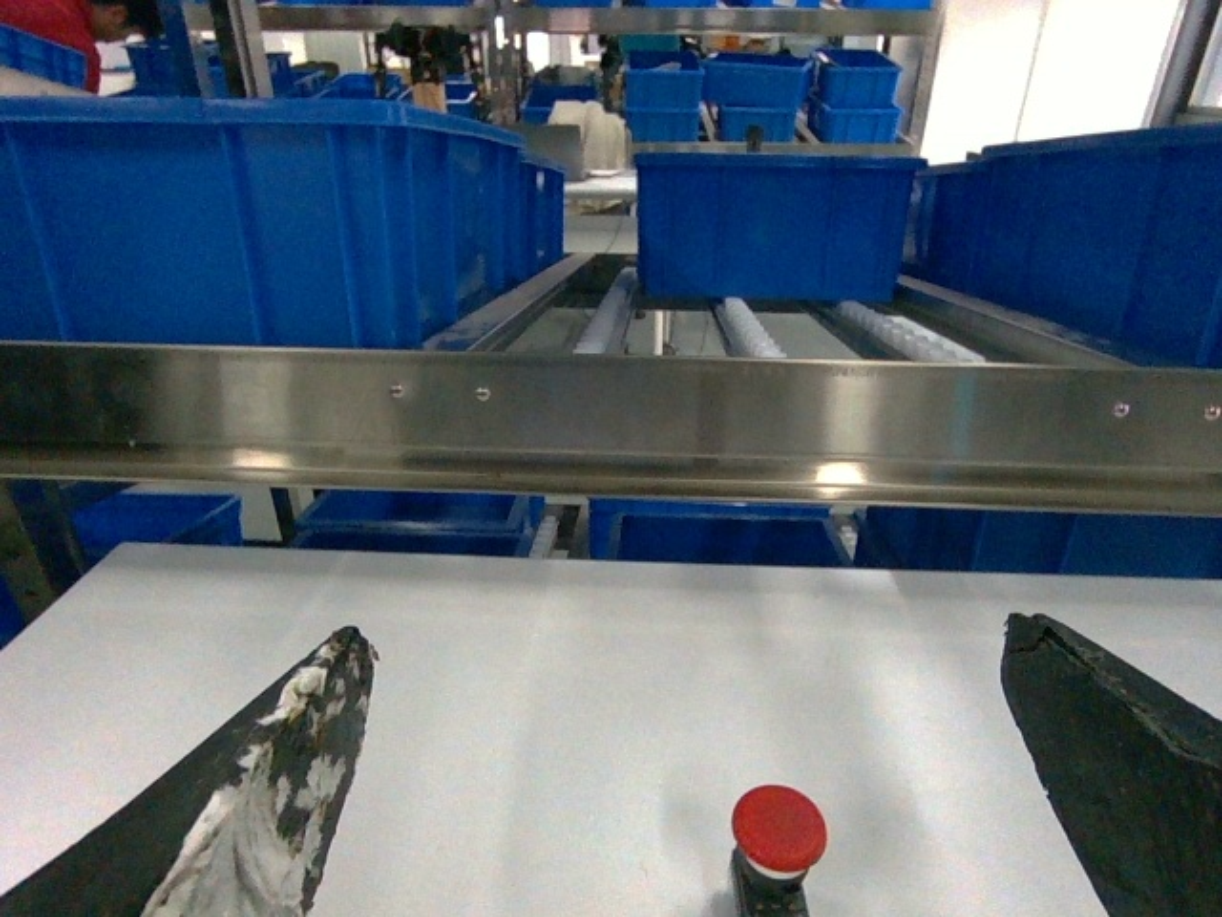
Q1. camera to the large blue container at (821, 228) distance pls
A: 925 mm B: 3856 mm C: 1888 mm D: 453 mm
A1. A: 925 mm

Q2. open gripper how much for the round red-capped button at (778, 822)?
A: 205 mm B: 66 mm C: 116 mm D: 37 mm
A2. D: 37 mm

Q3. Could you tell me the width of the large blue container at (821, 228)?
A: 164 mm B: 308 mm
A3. A: 164 mm

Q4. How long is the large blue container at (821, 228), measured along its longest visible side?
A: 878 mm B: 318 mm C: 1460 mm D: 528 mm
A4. B: 318 mm

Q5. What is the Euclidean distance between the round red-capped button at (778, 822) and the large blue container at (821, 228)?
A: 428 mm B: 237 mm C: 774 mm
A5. C: 774 mm

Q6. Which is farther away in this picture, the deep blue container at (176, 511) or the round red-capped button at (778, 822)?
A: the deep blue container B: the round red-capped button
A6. A: the deep blue container

